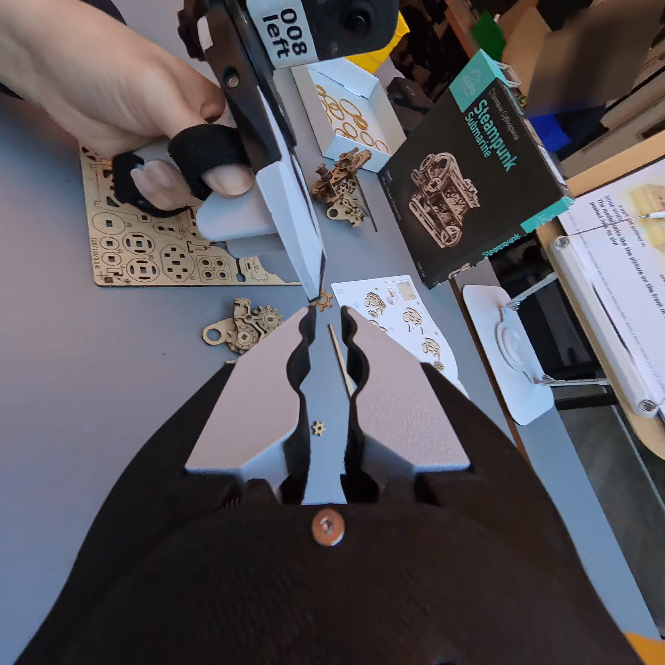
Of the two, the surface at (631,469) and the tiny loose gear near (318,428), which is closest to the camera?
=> the tiny loose gear near (318,428)
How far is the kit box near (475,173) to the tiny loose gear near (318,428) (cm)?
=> ~32.2 centimeters
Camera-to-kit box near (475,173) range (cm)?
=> ~31.5 centimeters
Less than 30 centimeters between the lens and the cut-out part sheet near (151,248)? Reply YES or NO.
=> YES
